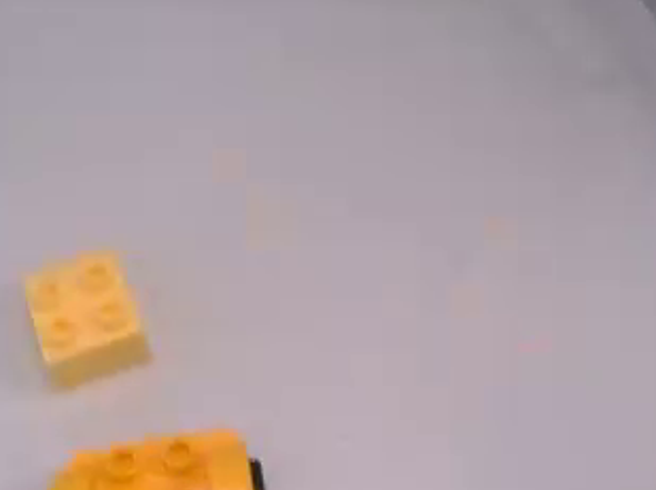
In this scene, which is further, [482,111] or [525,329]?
[482,111]

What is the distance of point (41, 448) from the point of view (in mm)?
260

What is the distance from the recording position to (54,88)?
36.2 centimetres

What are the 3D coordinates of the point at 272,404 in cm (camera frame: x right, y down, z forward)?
(-1.8, 5.2, 27.0)

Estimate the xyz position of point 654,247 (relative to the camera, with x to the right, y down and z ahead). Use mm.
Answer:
(123, 1, 312)

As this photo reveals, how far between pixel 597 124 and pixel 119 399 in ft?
0.734

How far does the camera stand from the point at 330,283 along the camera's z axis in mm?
300

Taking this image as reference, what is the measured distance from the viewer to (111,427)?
26.5 centimetres

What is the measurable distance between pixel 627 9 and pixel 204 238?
0.770ft

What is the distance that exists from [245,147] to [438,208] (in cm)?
8.3

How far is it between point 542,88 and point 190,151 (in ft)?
0.507

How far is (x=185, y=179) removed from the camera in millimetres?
330

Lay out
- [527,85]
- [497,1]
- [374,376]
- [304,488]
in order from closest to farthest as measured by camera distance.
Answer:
[304,488]
[374,376]
[527,85]
[497,1]

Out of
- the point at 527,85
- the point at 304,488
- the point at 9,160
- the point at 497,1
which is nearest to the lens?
the point at 304,488

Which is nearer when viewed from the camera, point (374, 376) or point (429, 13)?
point (374, 376)

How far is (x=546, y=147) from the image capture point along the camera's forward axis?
0.342m

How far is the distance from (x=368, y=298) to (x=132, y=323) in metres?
0.083

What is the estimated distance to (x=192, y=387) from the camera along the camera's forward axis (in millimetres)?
274

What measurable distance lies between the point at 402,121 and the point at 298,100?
0.150 feet

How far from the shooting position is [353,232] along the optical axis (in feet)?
1.032

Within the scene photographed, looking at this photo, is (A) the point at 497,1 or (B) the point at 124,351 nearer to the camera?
(B) the point at 124,351

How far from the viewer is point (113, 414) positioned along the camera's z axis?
0.878 feet

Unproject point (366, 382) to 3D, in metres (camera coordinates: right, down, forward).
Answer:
(0.013, 0.046, 0.276)
